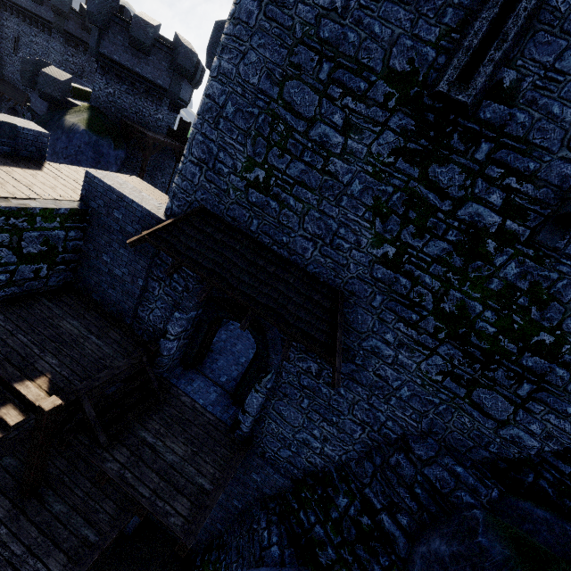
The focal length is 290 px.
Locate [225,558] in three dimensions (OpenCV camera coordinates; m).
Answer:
(-1.95, 8.82, 9.24)

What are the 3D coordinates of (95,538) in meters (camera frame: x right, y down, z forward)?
(-4.74, 6.30, 7.11)

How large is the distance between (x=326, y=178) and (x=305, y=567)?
993cm

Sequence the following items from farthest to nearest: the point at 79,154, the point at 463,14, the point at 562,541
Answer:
the point at 79,154 → the point at 562,541 → the point at 463,14

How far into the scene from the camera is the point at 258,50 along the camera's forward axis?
6.27 metres

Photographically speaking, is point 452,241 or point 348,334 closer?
point 452,241

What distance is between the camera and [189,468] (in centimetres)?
728

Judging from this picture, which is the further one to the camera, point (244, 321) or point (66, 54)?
point (66, 54)

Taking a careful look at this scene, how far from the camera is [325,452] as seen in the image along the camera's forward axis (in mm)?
8016

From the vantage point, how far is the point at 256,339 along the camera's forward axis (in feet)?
28.6

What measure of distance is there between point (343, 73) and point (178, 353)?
8986mm

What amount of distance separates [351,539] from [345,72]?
10.8 meters

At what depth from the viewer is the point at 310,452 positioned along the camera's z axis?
8172mm

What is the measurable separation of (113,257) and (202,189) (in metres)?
3.78

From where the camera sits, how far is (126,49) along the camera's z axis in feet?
65.1

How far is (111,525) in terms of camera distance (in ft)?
24.4

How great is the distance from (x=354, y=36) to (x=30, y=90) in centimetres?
4453

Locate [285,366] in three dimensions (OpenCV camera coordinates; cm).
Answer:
(1, 221, 781)

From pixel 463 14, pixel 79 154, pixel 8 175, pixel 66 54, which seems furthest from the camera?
pixel 66 54

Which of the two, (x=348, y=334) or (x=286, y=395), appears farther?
(x=286, y=395)

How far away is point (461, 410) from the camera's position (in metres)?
6.56

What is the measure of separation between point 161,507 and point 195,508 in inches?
30.8

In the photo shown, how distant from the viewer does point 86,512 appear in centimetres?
740
